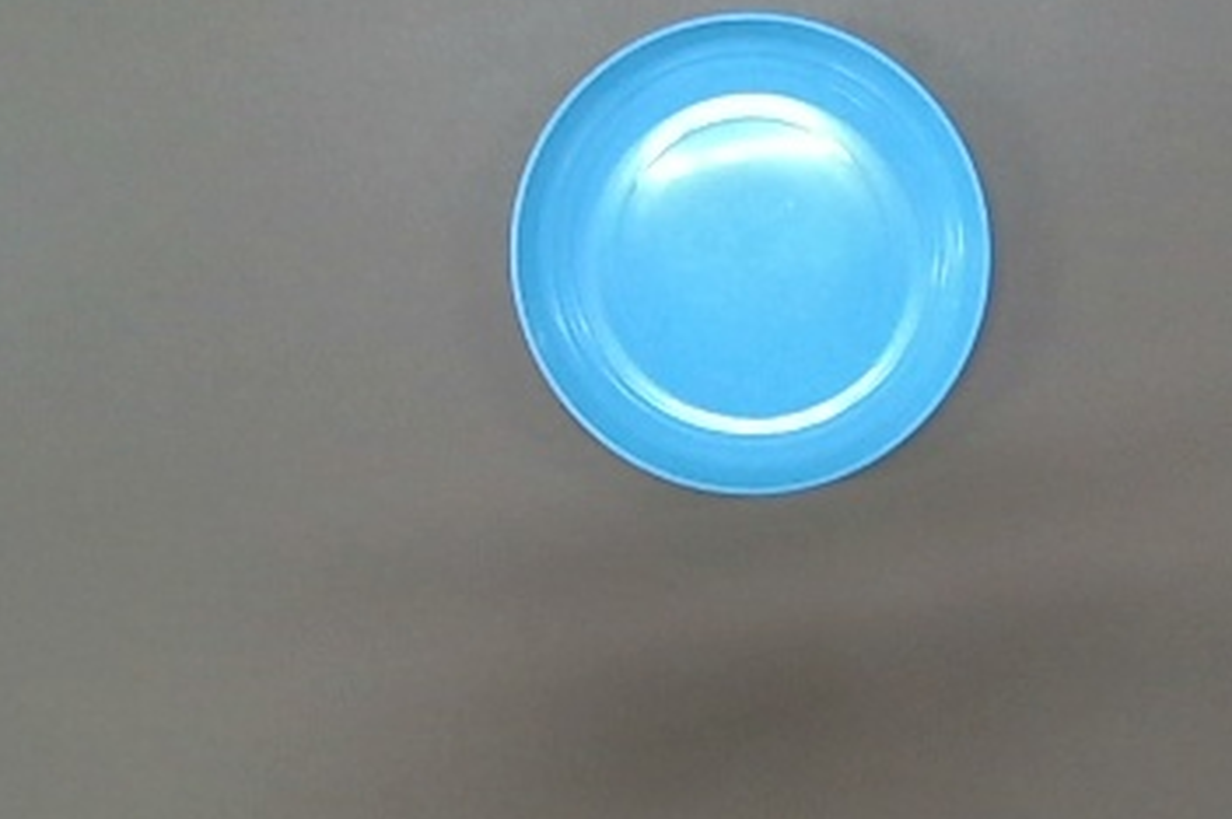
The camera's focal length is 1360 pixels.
width of the blue plate? [millimetres] Format: JSON
Answer: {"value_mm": 198}
From this vantage point, how far off is the blue plate? [millimetres] Format: JSON
Answer: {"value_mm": 572}
